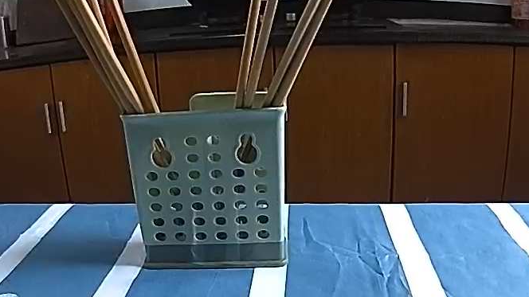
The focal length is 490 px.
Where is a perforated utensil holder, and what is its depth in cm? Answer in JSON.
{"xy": [205, 166], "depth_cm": 39.3}
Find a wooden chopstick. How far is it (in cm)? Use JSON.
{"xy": [245, 69], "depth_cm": 35.4}
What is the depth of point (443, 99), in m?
1.481
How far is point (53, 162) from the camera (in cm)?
163.2
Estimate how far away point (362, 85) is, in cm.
148.3
